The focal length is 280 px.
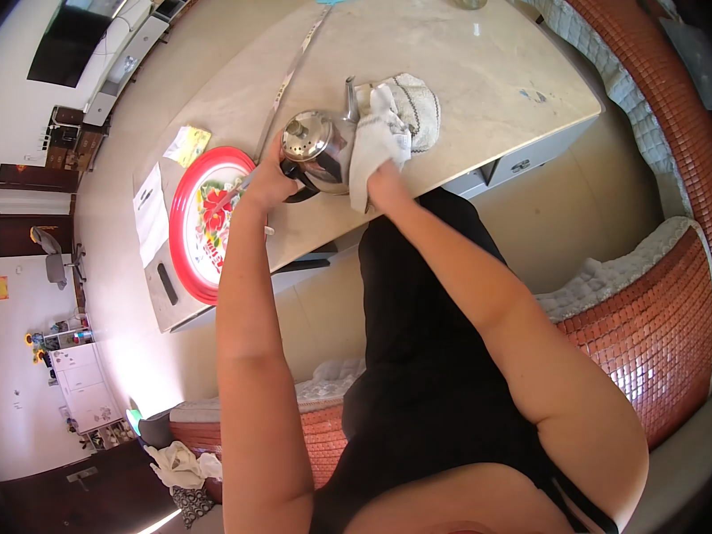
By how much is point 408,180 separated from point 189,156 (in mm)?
586

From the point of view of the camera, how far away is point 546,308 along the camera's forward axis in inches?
19.51

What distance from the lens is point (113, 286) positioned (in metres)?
1.882

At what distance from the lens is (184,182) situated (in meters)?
0.632

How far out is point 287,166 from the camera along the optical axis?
0.391m

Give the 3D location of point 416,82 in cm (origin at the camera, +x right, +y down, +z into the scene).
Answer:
(11.5, -34.4, 42.0)

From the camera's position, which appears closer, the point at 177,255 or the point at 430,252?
the point at 430,252

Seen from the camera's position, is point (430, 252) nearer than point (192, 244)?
Yes

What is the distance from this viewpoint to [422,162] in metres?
0.452

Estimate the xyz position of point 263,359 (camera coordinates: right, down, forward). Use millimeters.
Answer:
(-99, 100, 274)

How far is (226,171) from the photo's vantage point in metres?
0.607

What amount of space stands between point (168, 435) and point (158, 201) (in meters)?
1.120

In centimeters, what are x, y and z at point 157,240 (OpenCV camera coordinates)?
(-66.9, -8.8, 74.6)

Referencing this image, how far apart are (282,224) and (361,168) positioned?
0.275 metres

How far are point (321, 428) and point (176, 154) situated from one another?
0.840m

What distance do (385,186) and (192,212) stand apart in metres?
0.577

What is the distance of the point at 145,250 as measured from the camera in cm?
78.1

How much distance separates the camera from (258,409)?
0.775 feet

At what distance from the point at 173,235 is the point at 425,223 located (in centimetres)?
69.0

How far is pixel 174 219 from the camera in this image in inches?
26.04
